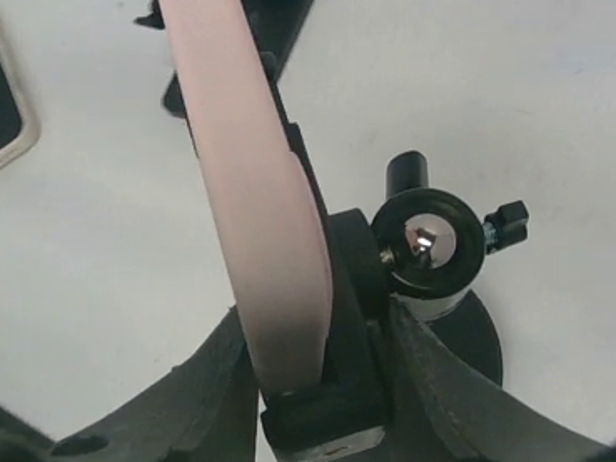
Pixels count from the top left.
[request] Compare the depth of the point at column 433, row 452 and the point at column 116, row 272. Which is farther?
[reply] point at column 116, row 272
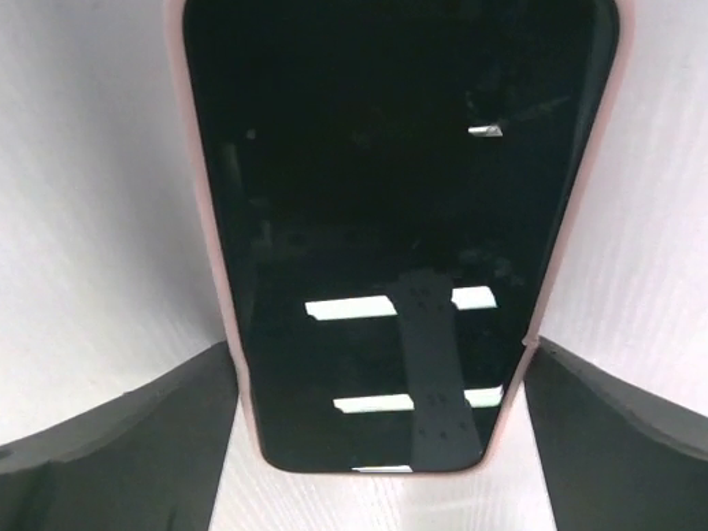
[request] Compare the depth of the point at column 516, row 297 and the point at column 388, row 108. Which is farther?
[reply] point at column 516, row 297
